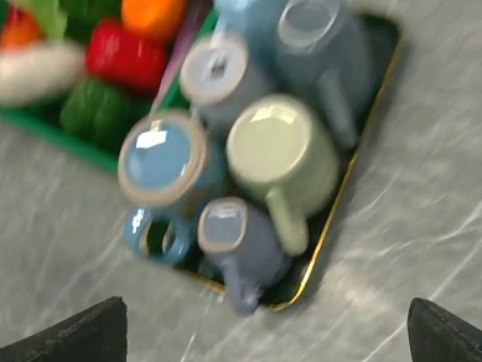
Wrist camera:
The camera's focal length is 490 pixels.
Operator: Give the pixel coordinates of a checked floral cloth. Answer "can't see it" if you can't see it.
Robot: can't see it
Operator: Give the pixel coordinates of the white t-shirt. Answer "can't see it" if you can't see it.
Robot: can't see it
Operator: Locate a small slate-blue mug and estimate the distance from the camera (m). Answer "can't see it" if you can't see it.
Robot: (237, 237), 0.391 m
